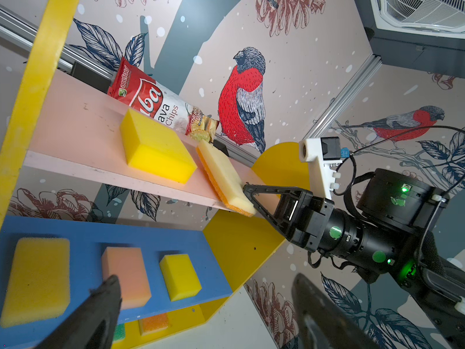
Prompt: Would the camera flash's light be weaker by the time it reached the small yellow block at <184, 286> than at the coarse yellow sponge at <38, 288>?
Response: yes

Prompt: In pixel coordinates, is x of the small yellow block at <184, 286> minus x of the coarse yellow sponge positive or negative?
Response: positive

Prompt: If we want the coarse yellow sponge and the small yellow block at <184, 286> less likely to touch, which way should the small yellow block at <184, 286> be nudged sideways in the picture, left or right?
Response: right

